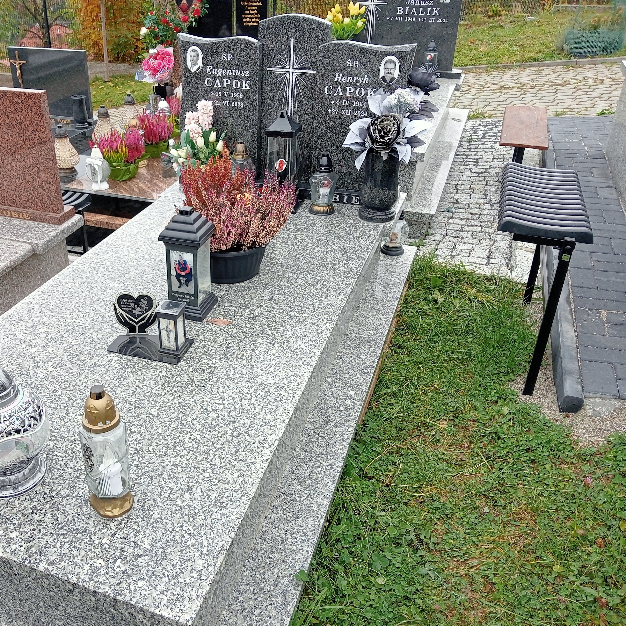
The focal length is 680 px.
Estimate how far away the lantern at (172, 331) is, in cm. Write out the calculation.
Opposite edges: (171, 300), (175, 364)
Actual size ≈ 19.5 cm
Size in pixels = √((175 − 171)² + (364 − 300)²) = 64 px
Distance from the camera = focal length × actual size / size in pixels = 680 × 19.5 / 64 = 207.2 cm
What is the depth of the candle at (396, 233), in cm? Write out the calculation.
Opposite edges: (402, 210), (382, 253)
Actual size ≈ 21.8 cm
Size in pixels = √((402 − 382)² + (253 − 210)²) = 47 px
Distance from the camera = focal length × actual size / size in pixels = 680 × 21.8 / 47 = 315.4 cm
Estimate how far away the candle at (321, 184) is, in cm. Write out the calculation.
Opposite edges: (326, 153), (319, 215)
Actual size ≈ 26.9 cm
Size in pixels = √((326 − 319)² + (215 − 153)²) = 62 px
Distance from the camera = focal length × actual size / size in pixels = 680 × 26.9 / 62 = 295.0 cm
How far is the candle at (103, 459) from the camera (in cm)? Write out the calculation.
Opposite edges: (97, 385), (111, 517)
Actual size ≈ 29.2 cm
Size in pixels = √((111 − 97)² + (517 − 385)²) = 133 px
Distance from the camera = focal length × actual size / size in pixels = 680 × 29.2 / 133 = 149.3 cm
